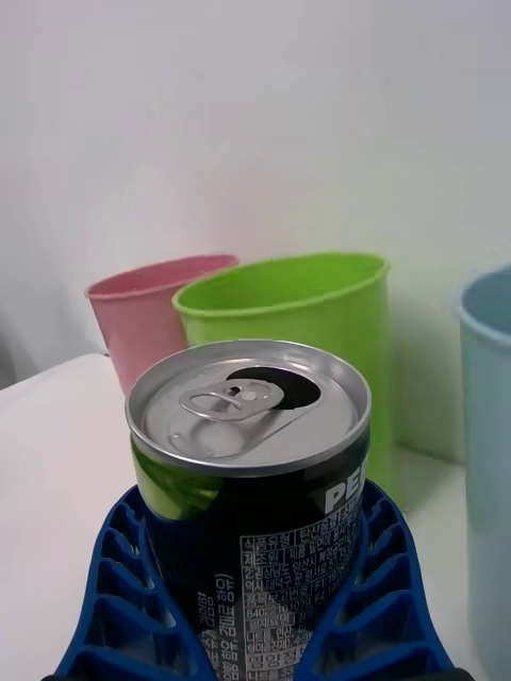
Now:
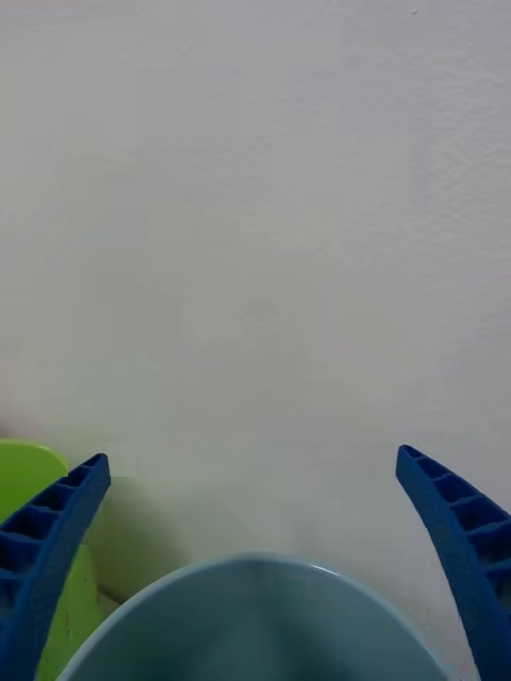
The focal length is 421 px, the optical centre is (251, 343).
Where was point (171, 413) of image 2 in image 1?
[453, 203]
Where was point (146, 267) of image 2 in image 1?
[443, 56]
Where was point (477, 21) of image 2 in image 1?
out of view
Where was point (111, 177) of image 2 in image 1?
out of view
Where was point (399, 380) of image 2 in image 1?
out of view
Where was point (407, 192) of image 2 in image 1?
out of view
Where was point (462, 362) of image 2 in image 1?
out of view
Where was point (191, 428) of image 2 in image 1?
[473, 212]
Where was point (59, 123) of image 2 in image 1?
out of view
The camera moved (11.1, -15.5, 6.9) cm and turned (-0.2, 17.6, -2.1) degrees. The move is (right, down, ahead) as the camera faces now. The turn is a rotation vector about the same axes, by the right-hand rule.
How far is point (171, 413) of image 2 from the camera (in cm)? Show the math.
Match in image 1: (453, 203)
Lens distortion: small
Corrected for the turn = (453, 203) rotated by (0.2, -17.6, 2.1) degrees = (315, 219)
Shift in y = 219 - 413 = -194 px
Pixels from centre = 219 - 343 = -124 px
Depth = (focal length * move down - pixels from centre * move ahead) / shift = (421 * (-15.5) - (-124) * 6.9) / (-194) = (-6525.5 - (-855.6)) / (-194) = -5669.9 / (-194) = 29.2 cm
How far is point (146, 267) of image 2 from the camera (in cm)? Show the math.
Match in image 1: (443, 56)
Lens distortion: too large to triangulate
Estimated depth: about 25.1 cm
